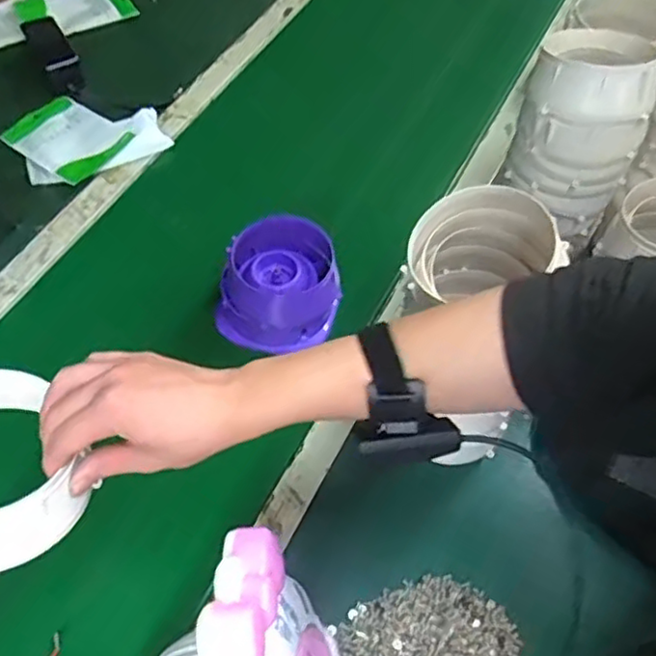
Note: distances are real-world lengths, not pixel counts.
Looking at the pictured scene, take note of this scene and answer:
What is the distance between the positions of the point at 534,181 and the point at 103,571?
64.3 cm

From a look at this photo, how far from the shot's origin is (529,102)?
659 mm

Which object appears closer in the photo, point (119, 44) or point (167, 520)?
point (167, 520)

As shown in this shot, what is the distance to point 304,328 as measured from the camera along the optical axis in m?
0.769

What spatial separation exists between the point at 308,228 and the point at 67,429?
1.436 feet

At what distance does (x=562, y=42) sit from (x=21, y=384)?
591 millimetres

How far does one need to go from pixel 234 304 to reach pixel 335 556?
0.971ft

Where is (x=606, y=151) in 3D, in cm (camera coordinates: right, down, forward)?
(27.5, -17.4, 67.4)

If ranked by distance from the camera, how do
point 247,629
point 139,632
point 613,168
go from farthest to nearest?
point 139,632 > point 613,168 > point 247,629

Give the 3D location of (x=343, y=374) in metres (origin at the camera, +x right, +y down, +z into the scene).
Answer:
(0.010, 0.028, 0.415)

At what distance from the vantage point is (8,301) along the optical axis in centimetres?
81.5

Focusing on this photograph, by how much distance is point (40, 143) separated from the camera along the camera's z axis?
37.54 inches

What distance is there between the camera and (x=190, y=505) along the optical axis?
2.639ft

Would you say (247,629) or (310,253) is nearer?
(247,629)

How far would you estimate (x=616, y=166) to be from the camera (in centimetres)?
69.3

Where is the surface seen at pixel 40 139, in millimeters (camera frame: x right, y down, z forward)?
(-404, -265, 958)

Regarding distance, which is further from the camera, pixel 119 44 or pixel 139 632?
pixel 119 44

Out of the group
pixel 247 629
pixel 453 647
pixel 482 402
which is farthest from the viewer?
pixel 453 647

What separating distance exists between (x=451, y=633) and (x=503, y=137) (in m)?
0.671

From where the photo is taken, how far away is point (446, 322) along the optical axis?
1.381ft

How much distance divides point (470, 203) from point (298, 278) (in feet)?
0.843

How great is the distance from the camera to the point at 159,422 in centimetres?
40.3

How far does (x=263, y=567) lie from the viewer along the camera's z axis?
423 mm
